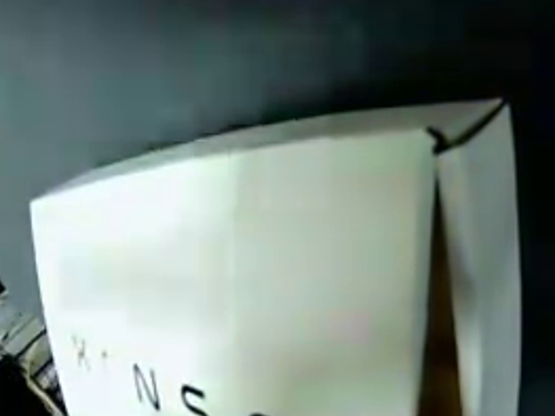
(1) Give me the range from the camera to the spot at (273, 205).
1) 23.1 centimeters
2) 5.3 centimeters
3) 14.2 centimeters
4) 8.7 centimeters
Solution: 4
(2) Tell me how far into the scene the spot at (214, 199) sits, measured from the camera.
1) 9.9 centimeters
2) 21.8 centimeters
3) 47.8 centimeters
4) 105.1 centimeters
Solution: 1
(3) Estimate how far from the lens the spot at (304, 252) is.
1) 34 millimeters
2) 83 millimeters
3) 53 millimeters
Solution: 2
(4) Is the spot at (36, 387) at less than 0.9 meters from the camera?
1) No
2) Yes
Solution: 1
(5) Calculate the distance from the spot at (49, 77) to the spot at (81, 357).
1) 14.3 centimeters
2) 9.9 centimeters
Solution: 1
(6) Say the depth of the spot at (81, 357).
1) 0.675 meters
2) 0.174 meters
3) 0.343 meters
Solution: 2
